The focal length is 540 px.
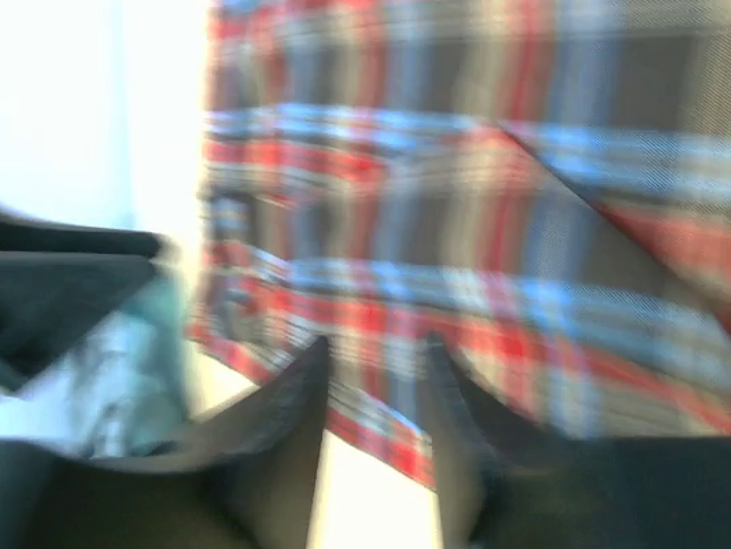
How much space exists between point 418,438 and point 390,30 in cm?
25.0

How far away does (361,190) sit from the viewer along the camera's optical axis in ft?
1.14

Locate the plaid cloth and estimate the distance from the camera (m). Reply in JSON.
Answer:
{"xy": [546, 216], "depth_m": 0.248}

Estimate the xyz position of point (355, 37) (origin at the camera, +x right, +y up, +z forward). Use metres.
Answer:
(-0.006, 0.152, 0.347)

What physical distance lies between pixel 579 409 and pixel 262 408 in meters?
0.20

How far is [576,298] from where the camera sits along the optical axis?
0.24 metres

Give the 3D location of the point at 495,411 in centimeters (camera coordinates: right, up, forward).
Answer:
(2.2, -2.3, 8.9)

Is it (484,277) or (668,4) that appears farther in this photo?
(484,277)

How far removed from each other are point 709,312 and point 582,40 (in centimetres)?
12.8

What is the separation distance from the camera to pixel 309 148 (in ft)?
1.28

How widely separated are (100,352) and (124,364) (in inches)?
2.38

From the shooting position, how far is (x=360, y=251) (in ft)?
1.18

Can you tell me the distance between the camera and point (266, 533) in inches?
2.72

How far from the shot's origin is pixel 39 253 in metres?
0.28

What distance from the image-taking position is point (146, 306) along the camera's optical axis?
0.69 metres

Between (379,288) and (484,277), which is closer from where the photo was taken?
(484,277)

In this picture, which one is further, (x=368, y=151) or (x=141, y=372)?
(x=141, y=372)

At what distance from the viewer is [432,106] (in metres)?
0.30
